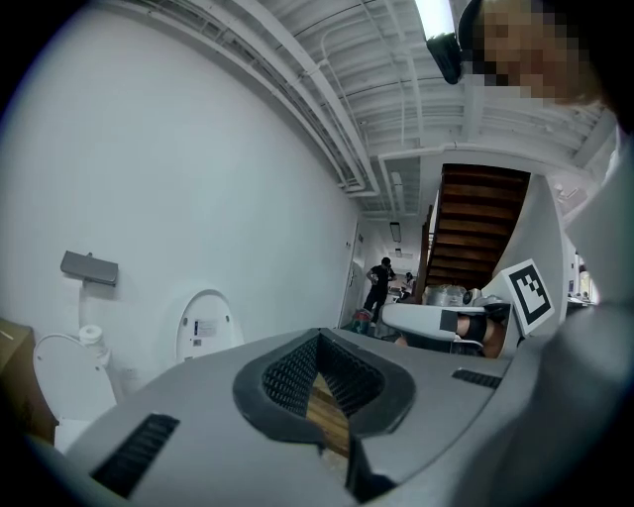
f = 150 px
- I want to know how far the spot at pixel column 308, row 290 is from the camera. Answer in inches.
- approximately 65.8 in
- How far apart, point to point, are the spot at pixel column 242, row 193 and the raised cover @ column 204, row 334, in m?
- approximately 0.928 m
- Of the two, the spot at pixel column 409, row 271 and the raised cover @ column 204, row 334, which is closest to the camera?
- the raised cover @ column 204, row 334
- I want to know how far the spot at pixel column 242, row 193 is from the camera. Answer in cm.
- approximately 93.2 cm
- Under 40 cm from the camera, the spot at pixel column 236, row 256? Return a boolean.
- false
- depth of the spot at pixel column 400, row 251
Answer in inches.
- approximately 175.8 in
